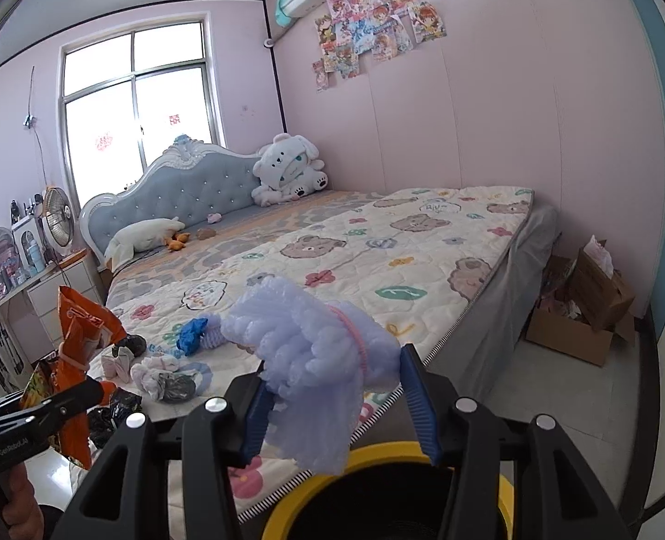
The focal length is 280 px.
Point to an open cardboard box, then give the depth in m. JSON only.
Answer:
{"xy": [580, 311], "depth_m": 0.899}

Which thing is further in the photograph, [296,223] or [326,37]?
[326,37]

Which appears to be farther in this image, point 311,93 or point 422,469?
point 311,93

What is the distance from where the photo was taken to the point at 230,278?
2.730ft

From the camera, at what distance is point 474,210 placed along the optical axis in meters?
1.09

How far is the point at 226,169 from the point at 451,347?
233.6 cm

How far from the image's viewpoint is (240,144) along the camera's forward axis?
93.92 inches

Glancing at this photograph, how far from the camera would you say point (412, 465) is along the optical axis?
271 millimetres

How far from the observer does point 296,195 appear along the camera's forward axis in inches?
89.47

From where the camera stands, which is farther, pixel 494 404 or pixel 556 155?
pixel 556 155

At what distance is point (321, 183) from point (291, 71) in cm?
120.3

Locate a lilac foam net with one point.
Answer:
[318, 348]

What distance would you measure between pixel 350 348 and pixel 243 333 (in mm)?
45

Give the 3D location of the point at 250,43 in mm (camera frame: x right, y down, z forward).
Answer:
(-855, -2300, 2090)

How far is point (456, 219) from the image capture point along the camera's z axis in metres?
1.00

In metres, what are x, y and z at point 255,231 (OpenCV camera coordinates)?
(-0.421, -0.212, 1.506)

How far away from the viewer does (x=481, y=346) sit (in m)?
0.48

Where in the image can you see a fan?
[57,216]

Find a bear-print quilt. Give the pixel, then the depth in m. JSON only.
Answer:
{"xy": [387, 256], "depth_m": 0.780}

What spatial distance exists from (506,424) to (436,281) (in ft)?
1.79

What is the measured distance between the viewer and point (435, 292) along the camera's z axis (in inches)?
21.39
